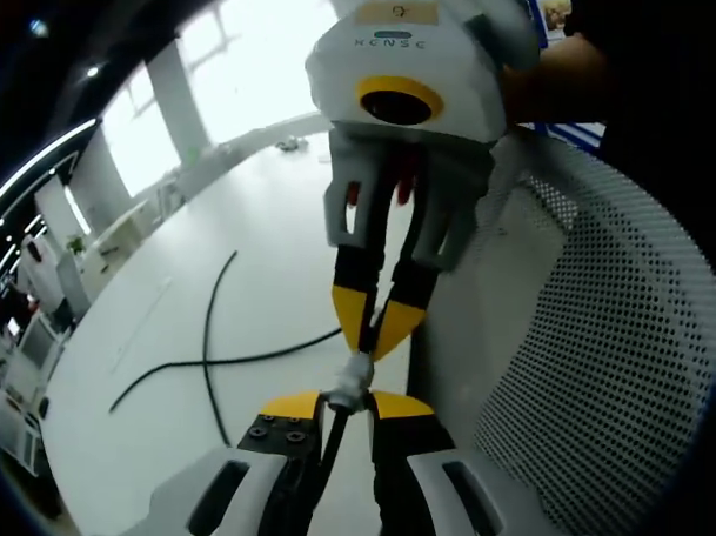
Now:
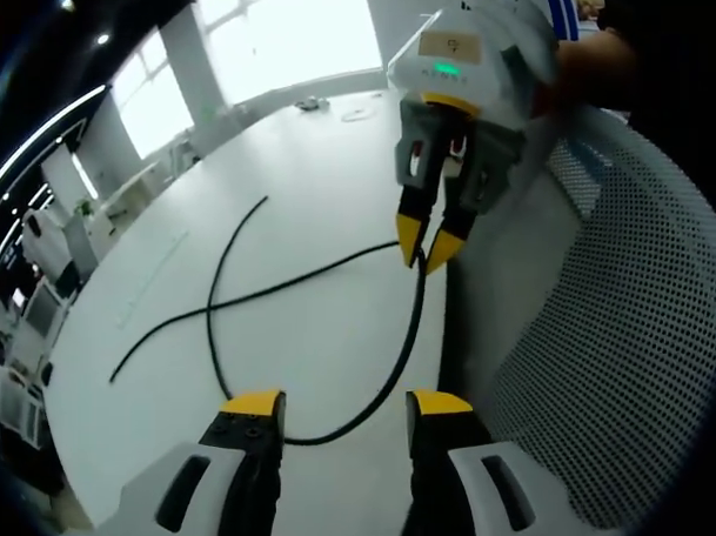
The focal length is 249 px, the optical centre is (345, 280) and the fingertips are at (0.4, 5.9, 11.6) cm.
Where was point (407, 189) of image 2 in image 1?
[343, 251]
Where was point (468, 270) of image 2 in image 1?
[435, 341]
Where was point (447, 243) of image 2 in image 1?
[402, 316]
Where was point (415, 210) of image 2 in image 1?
[357, 280]
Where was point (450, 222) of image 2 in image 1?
[402, 288]
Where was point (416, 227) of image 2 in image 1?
[361, 302]
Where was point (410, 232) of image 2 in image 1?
[354, 310]
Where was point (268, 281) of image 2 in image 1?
[258, 348]
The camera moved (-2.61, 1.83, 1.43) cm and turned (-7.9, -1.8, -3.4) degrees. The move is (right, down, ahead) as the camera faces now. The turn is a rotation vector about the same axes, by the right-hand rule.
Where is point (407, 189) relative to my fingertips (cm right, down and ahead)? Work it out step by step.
Same point in image 1: (343, 251)
Lens distortion: too large to triangulate
Estimated depth ≈ 16.7 cm
Right of the camera ≈ 4.5 cm
Down from the camera ≈ -6.5 cm
From the fingertips = (right, down, depth) − fingertips = (4.5, -6.5, 16.7) − (0.4, 5.9, 11.6) = (4.1, -12.4, 5.1) cm
Would the fingertips close on that exact spot? no
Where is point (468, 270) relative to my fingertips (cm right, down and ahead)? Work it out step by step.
Same point in image 1: (435, 341)
Lens distortion: too large to triangulate
Estimated depth ≈ 27.4 cm
Right of the camera ≈ 14.9 cm
Down from the camera ≈ -1.2 cm
From the fingertips = (right, down, depth) − fingertips = (14.9, -1.2, 27.4) − (0.4, 5.9, 11.6) = (14.5, -7.1, 15.8) cm
Would the fingertips close on that exact spot? no
